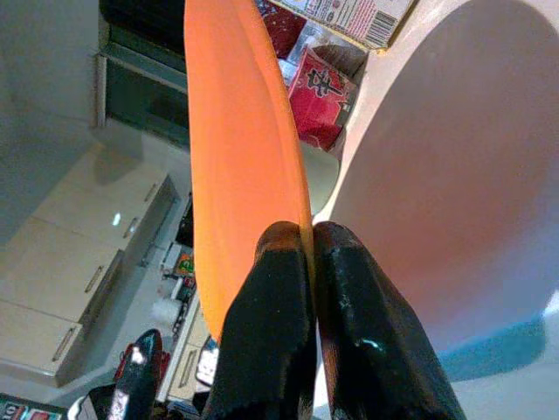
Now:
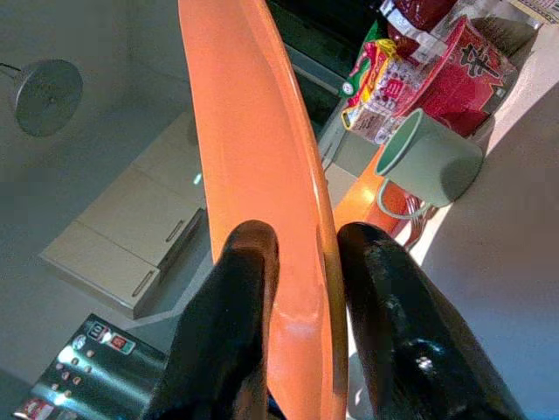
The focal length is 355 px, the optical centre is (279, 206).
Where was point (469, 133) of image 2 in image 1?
[330, 145]
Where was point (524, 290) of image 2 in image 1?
hidden
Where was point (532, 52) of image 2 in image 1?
[366, 72]
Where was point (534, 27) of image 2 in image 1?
[365, 51]
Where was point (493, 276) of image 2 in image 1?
hidden
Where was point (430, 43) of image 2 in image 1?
[288, 69]
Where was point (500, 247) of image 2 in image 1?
hidden
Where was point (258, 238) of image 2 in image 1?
on the gripper
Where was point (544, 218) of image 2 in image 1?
[368, 215]
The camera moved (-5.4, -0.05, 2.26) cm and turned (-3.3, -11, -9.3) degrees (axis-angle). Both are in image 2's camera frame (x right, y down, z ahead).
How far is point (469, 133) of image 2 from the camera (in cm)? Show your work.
In image 1: (330, 145)
Lens distortion: small
Without the rotation = (330, 145) rotated by (3.3, 11, 9.3) degrees = (415, 135)
Disparity in x = 415 − 469 = -54 px
Pixels from centre = 415 − 279 = 136 px
Depth = (focal length × move right − pixels from centre × move ahead) / disparity = (355 × (-5.4) − 136 × 2.26) / (-54) = (-1917 − 307.36) / (-54) = -2224.36 / (-54) = 41.2 cm
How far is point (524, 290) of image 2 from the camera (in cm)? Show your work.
In image 1: hidden, so can't triangulate
Depth by eye ≈ 20.7 cm
